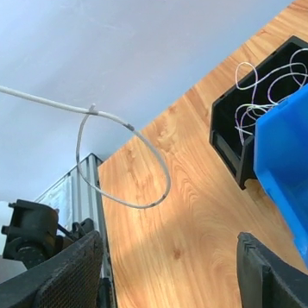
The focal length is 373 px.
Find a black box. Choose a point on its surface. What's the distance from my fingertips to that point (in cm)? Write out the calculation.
Where the fingertips would meet: at (170, 240), depth ~ 14.9 cm
Black box: at (237, 125), depth ~ 52.9 cm
Ahead = object depth - fingertip depth = 52.9 - 14.9 = 38.0 cm
Right of the fingertips ~ 8.0 cm
Down from the fingertips ~ -11.4 cm
Total distance = sqrt(ahead**2 + right**2 + down**2) = sqrt(38.0**2 + 8.0**2 + (-11.4)**2) = 40.5 cm
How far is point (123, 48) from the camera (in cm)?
72.8
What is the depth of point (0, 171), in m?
0.836
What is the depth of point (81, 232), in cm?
65.8
